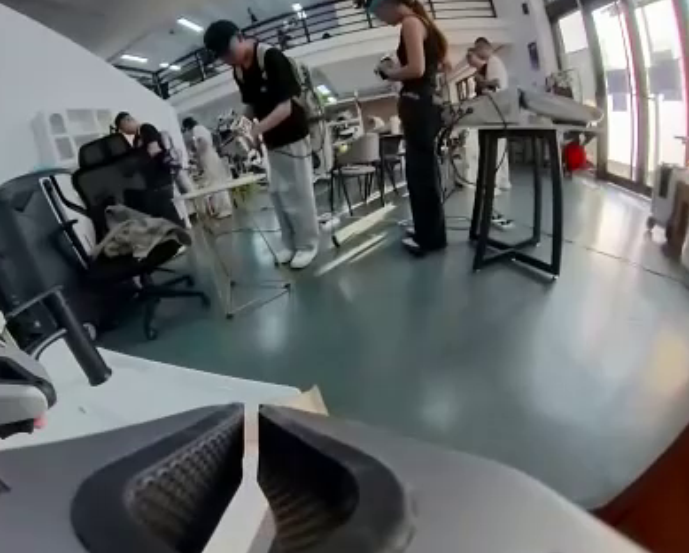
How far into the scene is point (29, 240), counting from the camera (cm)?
Point (29, 240) sits about 74.0 centimetres away.
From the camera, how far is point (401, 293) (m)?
The camera is 1.419 metres from point (401, 293).
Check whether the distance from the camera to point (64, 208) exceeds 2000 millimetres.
nope
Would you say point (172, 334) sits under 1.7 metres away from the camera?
yep
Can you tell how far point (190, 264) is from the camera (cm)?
Close to 201.9 centimetres.
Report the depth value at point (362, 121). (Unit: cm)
Depth: 517.3 centimetres.
